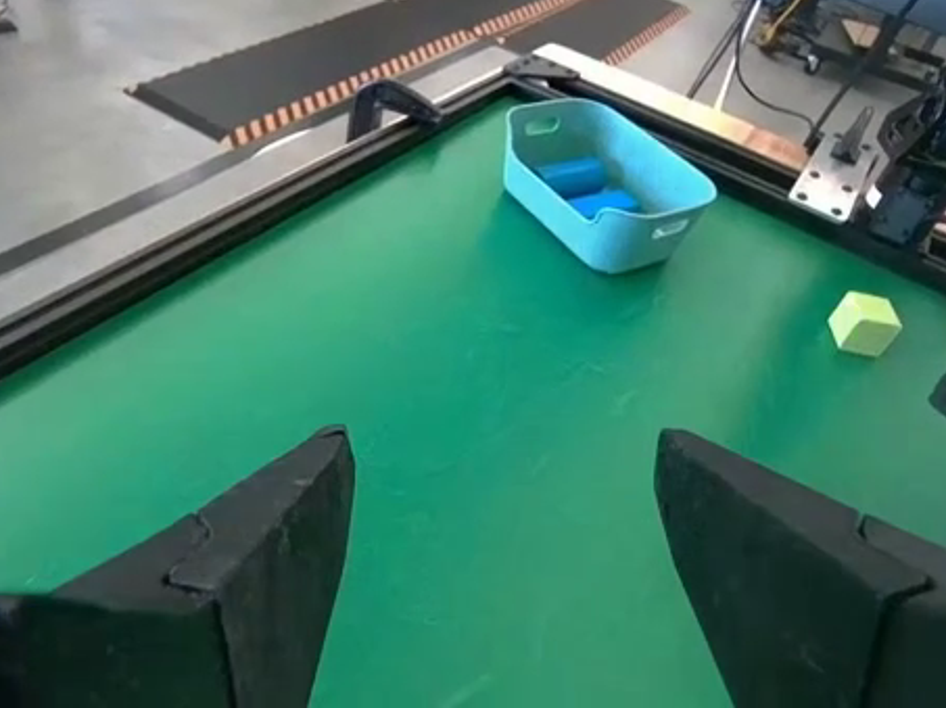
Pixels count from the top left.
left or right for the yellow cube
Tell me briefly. right
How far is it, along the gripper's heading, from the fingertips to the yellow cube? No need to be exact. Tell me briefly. 33 cm ahead.
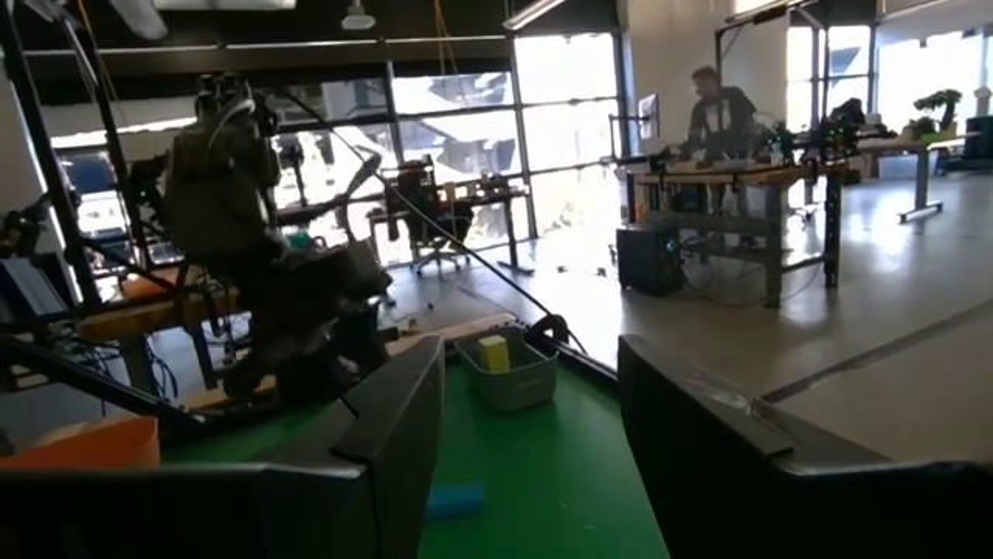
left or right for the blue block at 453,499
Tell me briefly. left
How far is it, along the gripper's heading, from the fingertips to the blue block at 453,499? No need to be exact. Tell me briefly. 20 cm ahead.
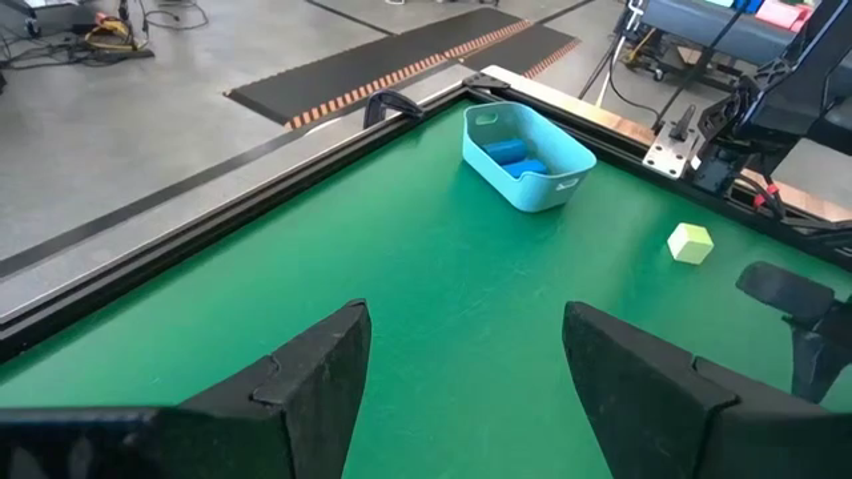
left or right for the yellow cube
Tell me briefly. right
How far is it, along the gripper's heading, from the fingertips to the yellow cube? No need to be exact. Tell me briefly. 34 cm ahead.
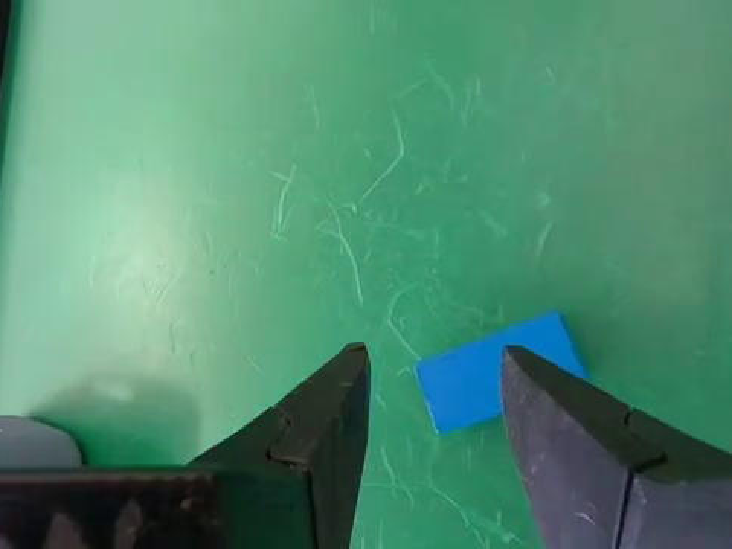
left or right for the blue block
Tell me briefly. right
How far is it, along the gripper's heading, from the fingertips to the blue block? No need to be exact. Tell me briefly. 7 cm ahead.
